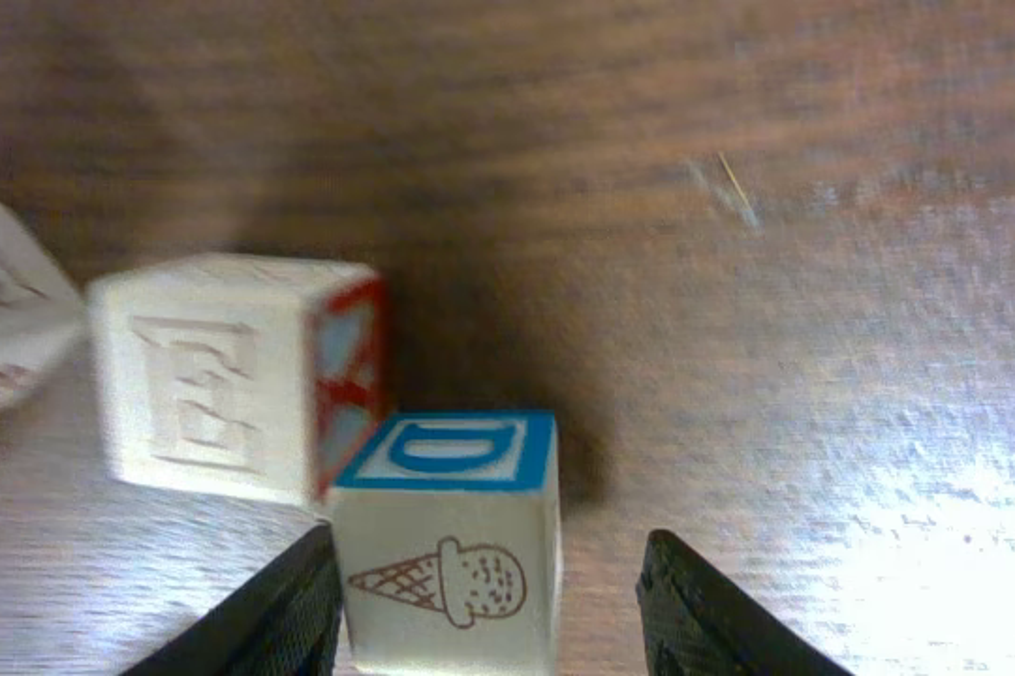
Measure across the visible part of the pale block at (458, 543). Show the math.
Physical span ≈ 3.0 cm
Opposite edges: (336, 547), (558, 541)
Apparent span = √((558 - 336)² + (547 - 541)²) = 222 px
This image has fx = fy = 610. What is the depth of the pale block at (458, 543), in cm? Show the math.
Depth = focal length × physical span / apparent span = 610 × 3.0 / 222 = 8.2 cm
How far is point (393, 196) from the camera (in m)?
0.107
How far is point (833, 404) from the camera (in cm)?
10.3
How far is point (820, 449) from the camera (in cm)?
10.5
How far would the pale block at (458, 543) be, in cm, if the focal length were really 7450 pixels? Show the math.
Depth = focal length × physical span / apparent span = 7450 × 3.0 / 222 = 100.7 cm
